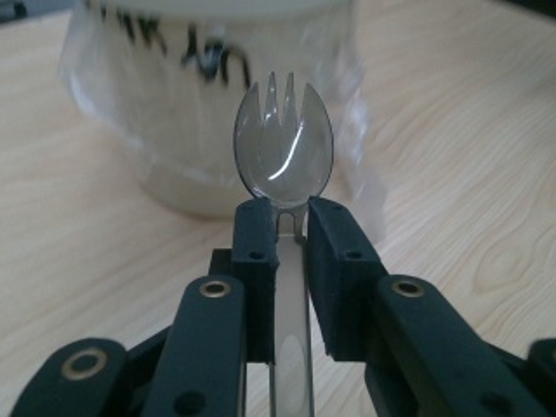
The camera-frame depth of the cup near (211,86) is 15 cm.
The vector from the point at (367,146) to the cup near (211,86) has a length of 17 cm.
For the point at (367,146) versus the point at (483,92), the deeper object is the point at (483,92).
